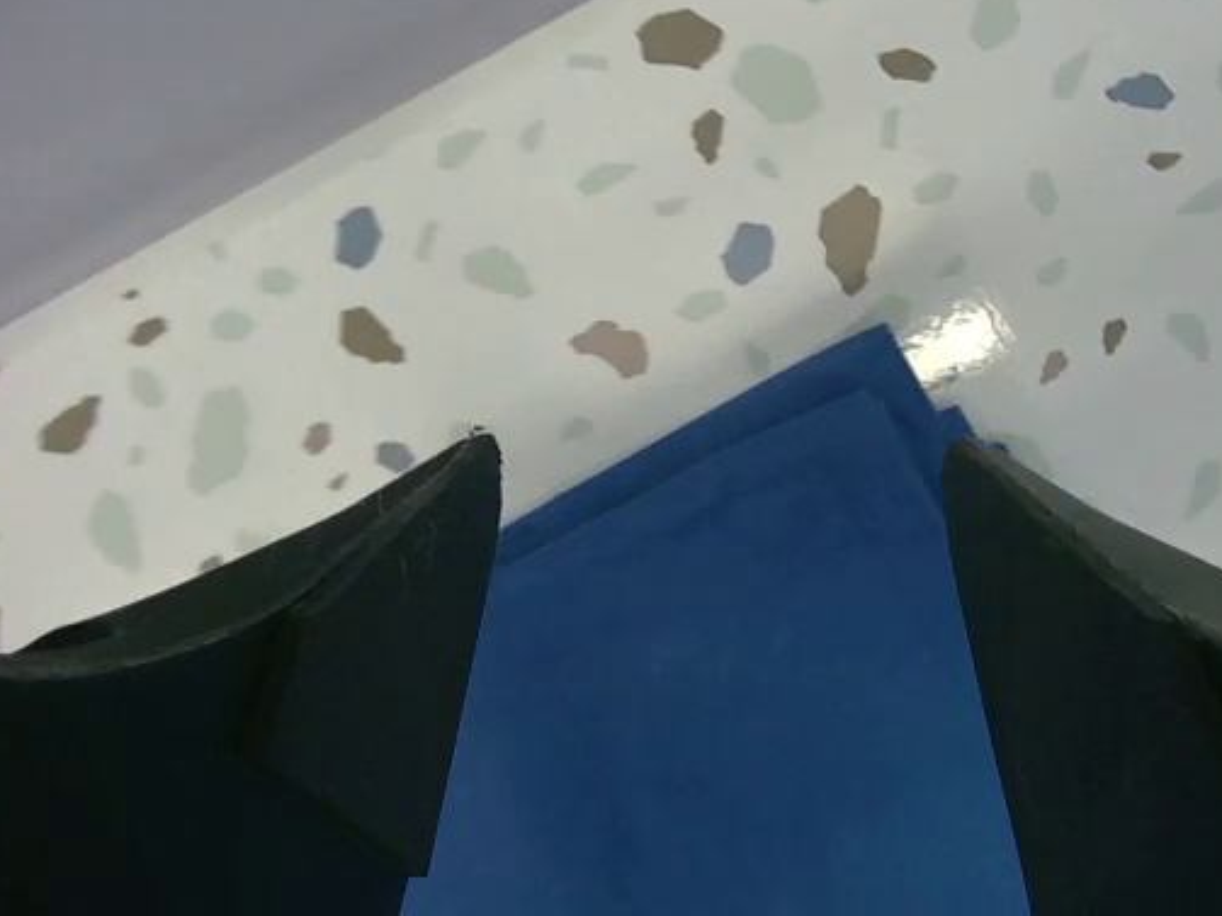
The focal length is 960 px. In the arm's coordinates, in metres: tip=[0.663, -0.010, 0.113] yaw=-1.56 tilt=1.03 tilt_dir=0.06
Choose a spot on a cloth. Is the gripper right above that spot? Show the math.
Cloth: pixel (722, 720)
Going straight down, the gripper lands at: (749, 472)
Offset right in the picture ≈ -0.007 m
Offset up in the picture ≈ -0.058 m
Picture right, in the arm's axes = (cos(yaw), sin(yaw)) = (cos(-1.56), sin(-1.56)) = (0.011, -1.000)
Picture up, in the arm's axes = (-sin(yaw), cos(yaw)) = (1.000, 0.011)
Move = offset right × picture right + offset up × picture up = -0.007 × (0.011, -1.000) + (-0.058) × (1.000, 0.011) = (-0.058, 0.006) m
New position = tip + move = (0.663, -0.010) + (-0.058, 0.006) = (0.605, -0.004) m
Length of the move = √((-0.058)² + 0.006²) = 0.058 m
Lined up (within 0.02 m)? 0.058 ≥ 0.02, so no
